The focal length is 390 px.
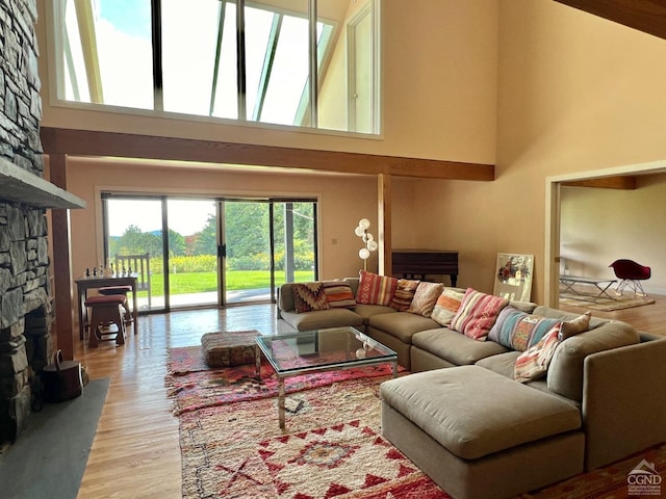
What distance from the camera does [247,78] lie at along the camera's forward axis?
531cm

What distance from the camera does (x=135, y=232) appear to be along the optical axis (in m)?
6.22

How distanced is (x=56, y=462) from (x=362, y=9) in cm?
668

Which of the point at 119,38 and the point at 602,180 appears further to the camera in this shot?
the point at 602,180

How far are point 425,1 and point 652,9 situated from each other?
5751mm

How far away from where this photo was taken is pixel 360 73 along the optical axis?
6.21 m

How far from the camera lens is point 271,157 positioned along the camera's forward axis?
500 centimetres

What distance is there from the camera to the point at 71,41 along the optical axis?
4934 millimetres

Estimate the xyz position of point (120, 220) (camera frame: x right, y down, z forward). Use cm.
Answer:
(-336, -45, 612)

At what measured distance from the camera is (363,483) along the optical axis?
2.02 m

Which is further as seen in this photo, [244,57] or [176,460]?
[244,57]

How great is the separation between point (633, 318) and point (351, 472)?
5.56m

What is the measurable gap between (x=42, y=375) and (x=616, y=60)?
6.73 metres

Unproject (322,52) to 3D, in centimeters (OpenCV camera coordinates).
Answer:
(-19, -343, 673)

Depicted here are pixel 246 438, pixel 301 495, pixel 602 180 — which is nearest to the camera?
pixel 301 495

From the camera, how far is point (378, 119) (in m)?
5.60

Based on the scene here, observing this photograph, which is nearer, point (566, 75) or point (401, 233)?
point (566, 75)

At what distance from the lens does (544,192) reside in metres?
5.53

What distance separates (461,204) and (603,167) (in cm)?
252

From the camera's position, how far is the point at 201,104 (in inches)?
233

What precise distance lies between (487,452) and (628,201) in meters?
9.09

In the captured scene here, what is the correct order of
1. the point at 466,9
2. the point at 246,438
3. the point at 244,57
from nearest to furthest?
the point at 246,438 → the point at 244,57 → the point at 466,9

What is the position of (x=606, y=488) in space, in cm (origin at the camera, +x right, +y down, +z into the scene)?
(138, 121, 196)
